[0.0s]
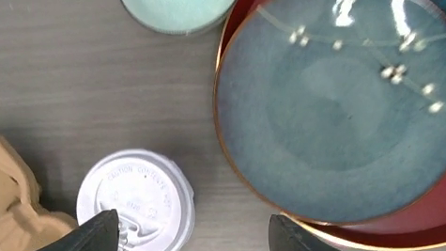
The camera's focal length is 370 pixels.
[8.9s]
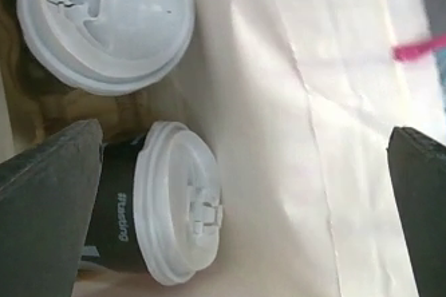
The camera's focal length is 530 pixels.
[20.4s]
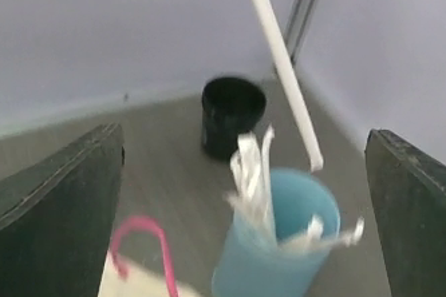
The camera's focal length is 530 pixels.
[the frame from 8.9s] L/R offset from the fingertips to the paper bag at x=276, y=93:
Right by 13 millimeters
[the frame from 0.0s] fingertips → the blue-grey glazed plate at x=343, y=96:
241 millimeters
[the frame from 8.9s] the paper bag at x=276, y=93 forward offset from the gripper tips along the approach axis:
56 millimeters
